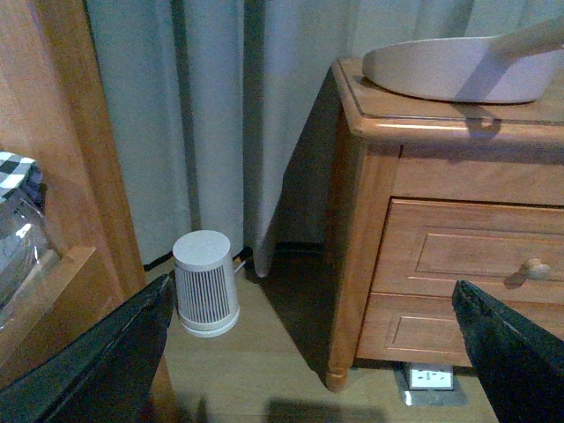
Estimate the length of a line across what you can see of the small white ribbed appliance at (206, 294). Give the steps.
True size ~ 23.0 cm
Endpoints: (198, 230), (212, 337)
Size in pixels = sqrt((212 - 198)**2 + (337 - 230)**2) = 108 px
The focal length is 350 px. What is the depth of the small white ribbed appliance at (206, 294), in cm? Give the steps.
Distance = focal length * true size / size in pixels = 350 * 23.0 / 108 = 74.5 cm
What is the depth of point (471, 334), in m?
0.093
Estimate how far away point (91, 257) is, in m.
0.308
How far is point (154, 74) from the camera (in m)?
0.671
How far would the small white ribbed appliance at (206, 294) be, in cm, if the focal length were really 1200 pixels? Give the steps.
Distance = focal length * true size / size in pixels = 1200 * 23.0 / 108 = 255.6 cm
